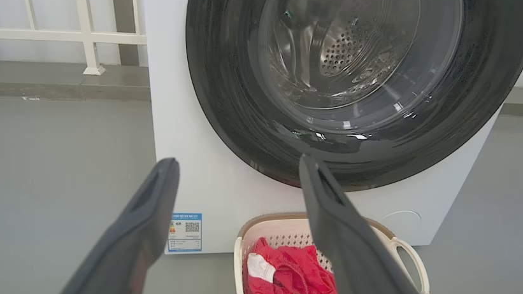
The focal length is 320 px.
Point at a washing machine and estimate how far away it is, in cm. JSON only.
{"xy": [343, 2], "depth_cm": 44.5}
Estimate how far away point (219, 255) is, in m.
0.623
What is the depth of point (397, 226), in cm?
62.9
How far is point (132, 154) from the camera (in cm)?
88.4
